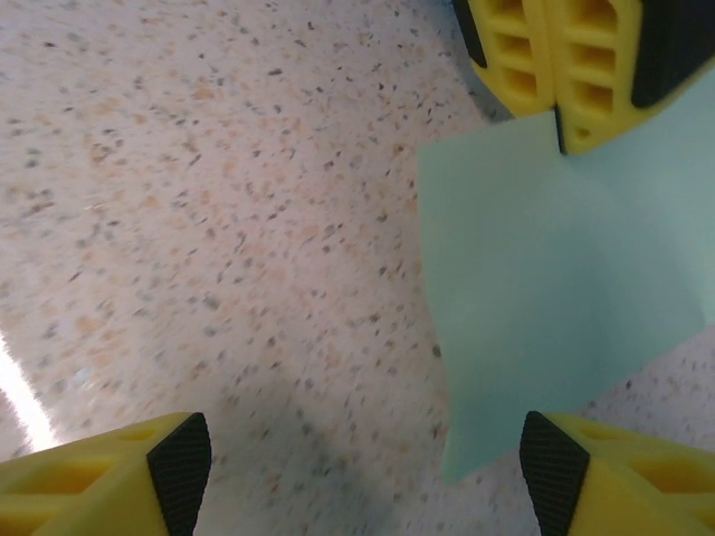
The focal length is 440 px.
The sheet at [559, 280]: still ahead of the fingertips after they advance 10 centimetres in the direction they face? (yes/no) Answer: No
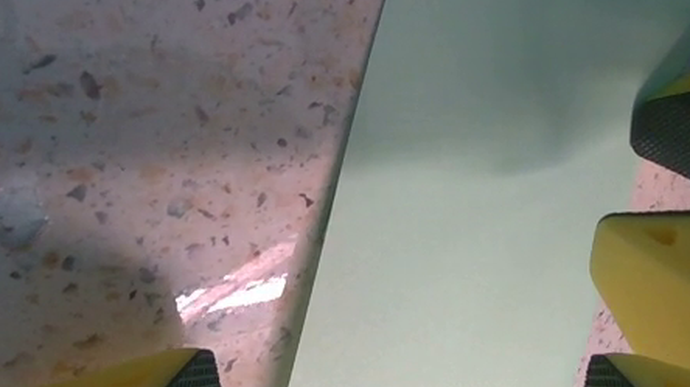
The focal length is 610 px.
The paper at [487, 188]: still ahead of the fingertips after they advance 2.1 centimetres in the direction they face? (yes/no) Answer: Yes
